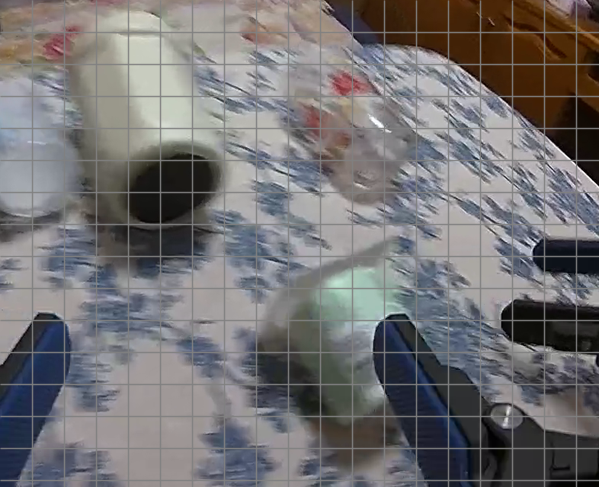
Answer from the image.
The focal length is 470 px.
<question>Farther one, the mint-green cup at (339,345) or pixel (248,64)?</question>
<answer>pixel (248,64)</answer>
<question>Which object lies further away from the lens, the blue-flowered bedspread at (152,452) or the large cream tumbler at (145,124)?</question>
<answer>large cream tumbler</answer>
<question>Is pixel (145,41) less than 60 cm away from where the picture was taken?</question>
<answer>yes</answer>
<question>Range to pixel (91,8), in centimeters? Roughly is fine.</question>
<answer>114</answer>
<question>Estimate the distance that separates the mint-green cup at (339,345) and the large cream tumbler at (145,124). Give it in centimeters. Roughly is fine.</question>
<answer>14</answer>
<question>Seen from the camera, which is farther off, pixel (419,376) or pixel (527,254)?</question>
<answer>pixel (527,254)</answer>
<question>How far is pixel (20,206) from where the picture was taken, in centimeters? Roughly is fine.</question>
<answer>23</answer>
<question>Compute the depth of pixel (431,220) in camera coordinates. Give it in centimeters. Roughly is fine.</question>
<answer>32</answer>
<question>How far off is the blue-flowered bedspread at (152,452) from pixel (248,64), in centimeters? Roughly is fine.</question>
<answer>36</answer>
